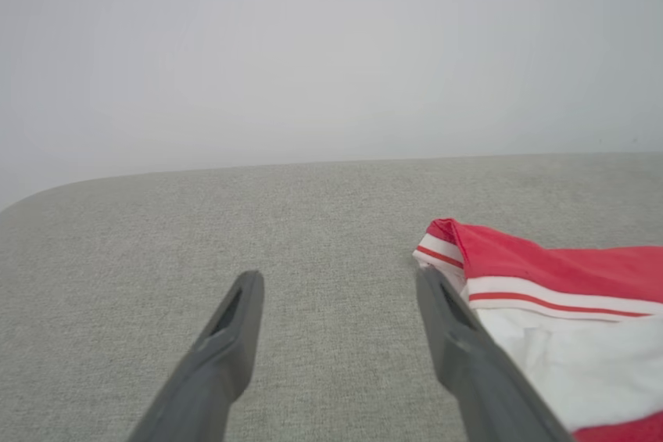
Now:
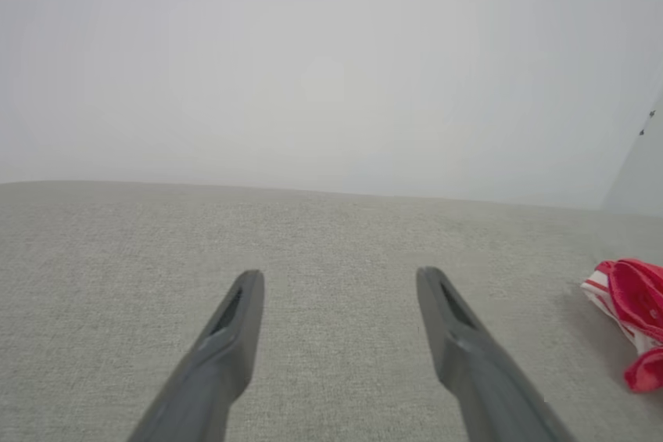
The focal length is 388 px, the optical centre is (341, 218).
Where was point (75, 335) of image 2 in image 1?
[162, 322]
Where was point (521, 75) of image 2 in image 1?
[584, 10]
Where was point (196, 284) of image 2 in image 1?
[270, 263]
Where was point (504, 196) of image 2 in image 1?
[570, 147]
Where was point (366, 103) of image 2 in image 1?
[414, 62]
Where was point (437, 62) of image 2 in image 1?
[488, 6]
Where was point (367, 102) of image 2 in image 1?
[414, 60]
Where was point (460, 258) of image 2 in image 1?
[542, 214]
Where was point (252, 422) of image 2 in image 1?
[350, 399]
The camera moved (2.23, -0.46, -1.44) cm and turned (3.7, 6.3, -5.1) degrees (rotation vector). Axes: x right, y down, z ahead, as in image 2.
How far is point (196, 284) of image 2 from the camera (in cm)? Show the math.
Same point in image 1: (270, 263)
Lens distortion: small
Without the rotation = (270, 263) rotated by (-3.7, -6.3, 5.1) degrees = (219, 282)
Disparity in x = 219 − 196 = 23 px
Pixels from centre = 219 − 341 = -122 px
Depth = (focal length × move right − pixels from centre × move ahead) ÷ disparity = (388 × 2.23 − (-122) × (-1.44)) ÷ 23 = (865.24 − 175.68) ÷ 23 = 689.56 ÷ 23 = 30.0 cm
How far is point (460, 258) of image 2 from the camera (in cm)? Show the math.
Same point in image 1: (542, 214)
Lens distortion: small
Without the rotation = (542, 214) rotated by (-3.7, -6.3, 5.1) degrees = (490, 254)
Disparity in x = 490 − 460 = 30 px
Pixels from centre = 490 − 341 = 149 px
Depth = (focal length × move right − pixels from centre × move ahead) ÷ disparity = (388 × 2.23 − 149 × (-1.44)) ÷ 30 = (865.24 − (-214.56)) ÷ 30 = 1079.8 ÷ 30 = 36.0 cm
